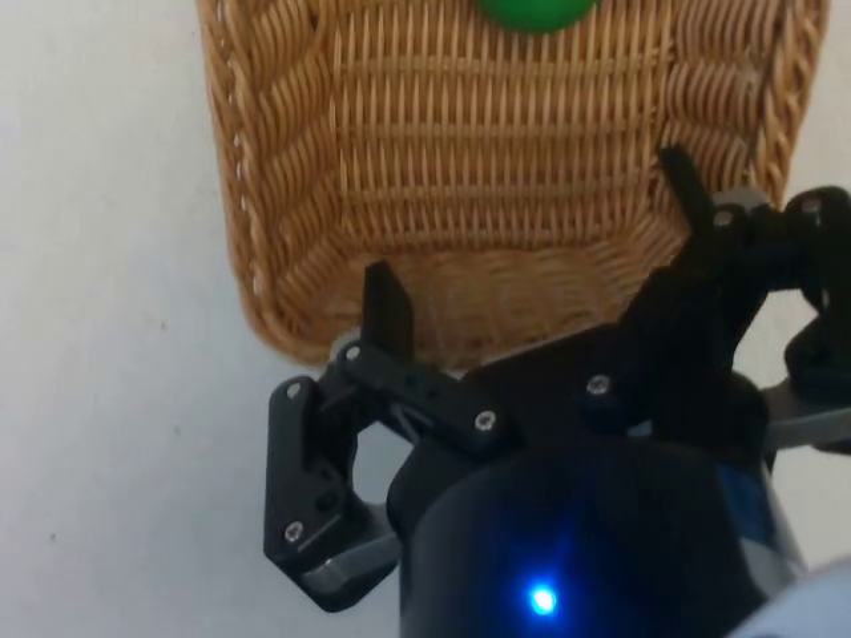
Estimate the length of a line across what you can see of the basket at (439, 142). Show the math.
Real span ≈ 18.8 cm
Opposite edges: (224, 183), (785, 183)
Span in pixels = 785 − 224 = 561 px
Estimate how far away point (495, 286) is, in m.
0.34
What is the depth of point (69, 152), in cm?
33.1
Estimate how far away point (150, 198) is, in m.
0.34
